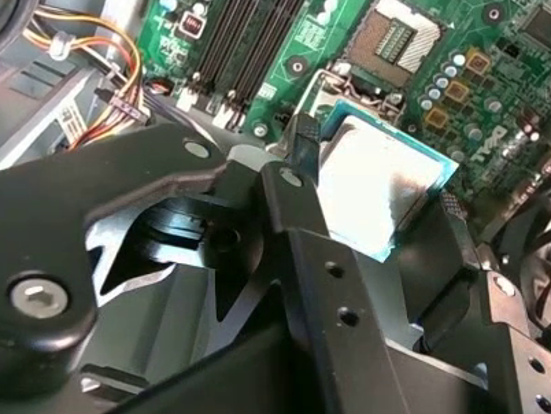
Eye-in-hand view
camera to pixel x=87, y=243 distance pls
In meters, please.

0.083 meters

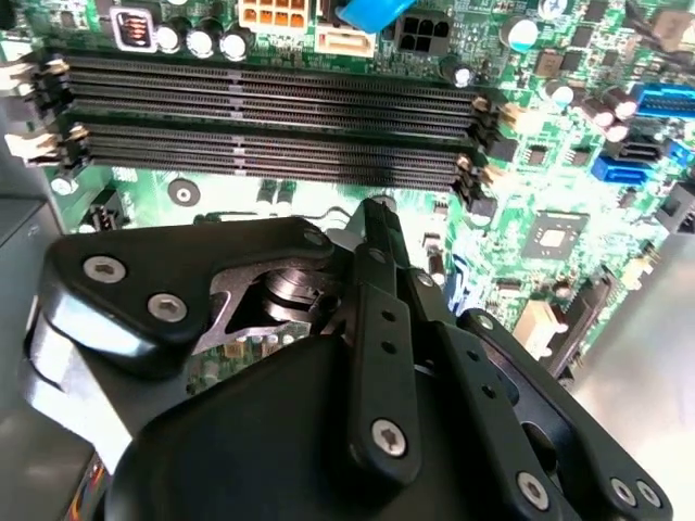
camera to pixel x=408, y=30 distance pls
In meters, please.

0.117 meters

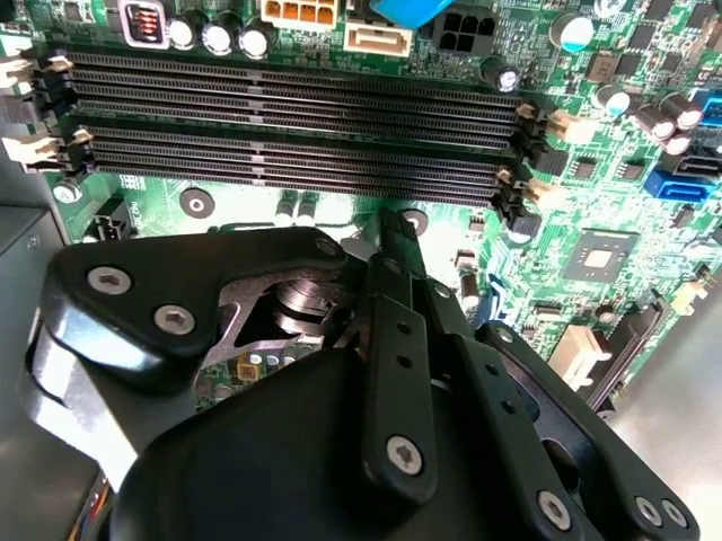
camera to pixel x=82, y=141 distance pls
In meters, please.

0.134 meters

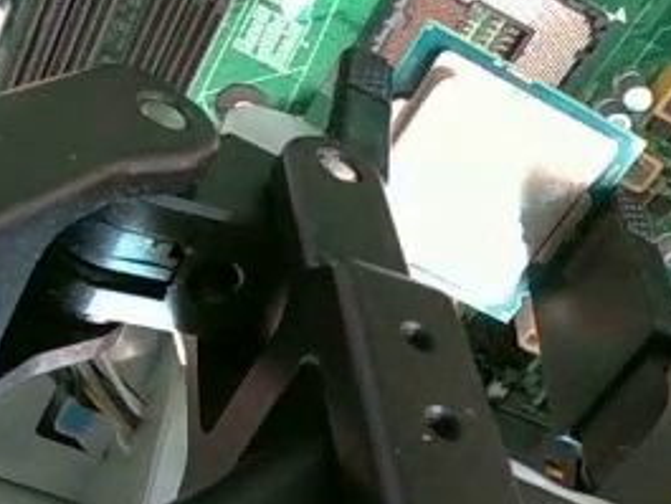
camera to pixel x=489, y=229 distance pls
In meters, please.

0.151 meters

